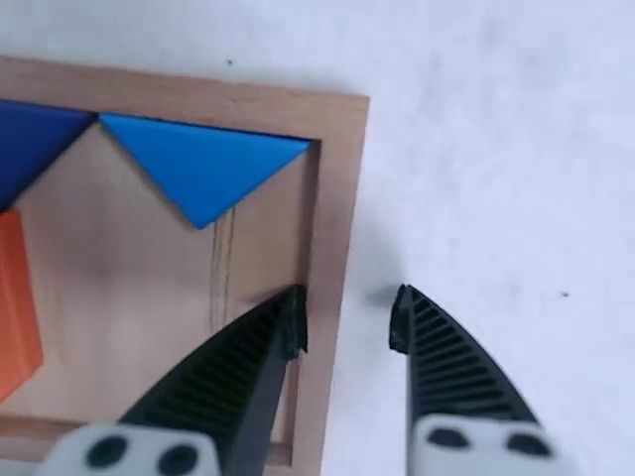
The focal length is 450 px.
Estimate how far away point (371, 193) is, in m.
0.11
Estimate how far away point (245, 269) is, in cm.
12.0
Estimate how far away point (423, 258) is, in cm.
11.8
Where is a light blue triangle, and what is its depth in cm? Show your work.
Location: (205, 168)
Endpoints: (192, 222), (205, 127)
Size in pixels = sqrt((205 - 192)^2 + (222 - 127)^2) = 96 px
Actual size ≈ 2.4 cm
Depth = focal length * actual size / size in pixels = 450 * 2.4 / 96 = 11.2 cm
